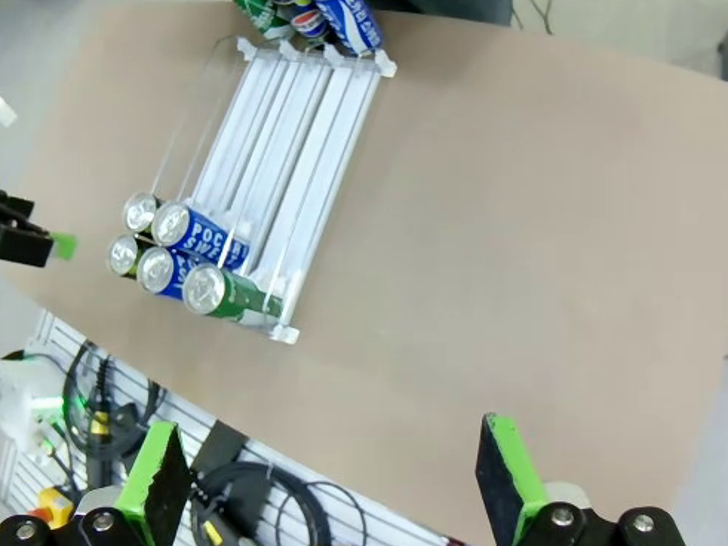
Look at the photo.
[request] checking depth order, the spot at (654, 368) or the spot at (110, 411) nearer the camera?
[reply] The spot at (654, 368)
[request] Which one is more distant from the lens: the spot at (700, 247) or the spot at (79, 453)?
[reply] The spot at (79, 453)
[request] Estimate the true distance between the spot at (79, 453) and the spot at (168, 230).
[reply] Roughly 59.9 centimeters
[request] Distance of the spot at (531, 106) from the lens?
[reply] Roughly 59.9 centimeters
[request] Range to the spot at (482, 318)?
[reply] Roughly 57.4 centimeters
[request] Tell me the distance between the camera and the spot at (168, 230).
[reply] Roughly 56.0 centimeters
